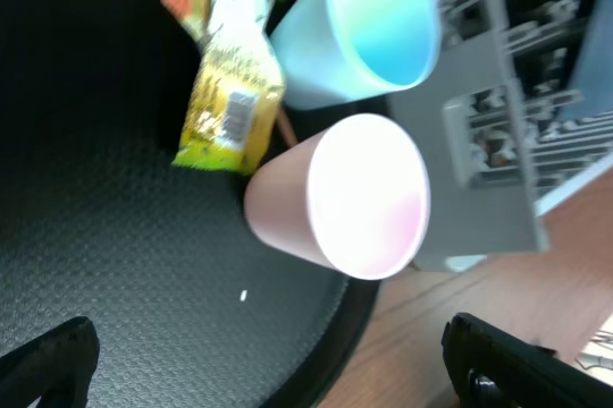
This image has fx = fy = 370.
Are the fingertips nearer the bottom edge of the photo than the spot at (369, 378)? No
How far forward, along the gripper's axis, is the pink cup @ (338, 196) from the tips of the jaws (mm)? 78 mm
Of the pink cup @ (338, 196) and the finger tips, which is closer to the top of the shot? The pink cup @ (338, 196)
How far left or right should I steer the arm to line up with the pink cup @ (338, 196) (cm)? Right: 3.0 cm
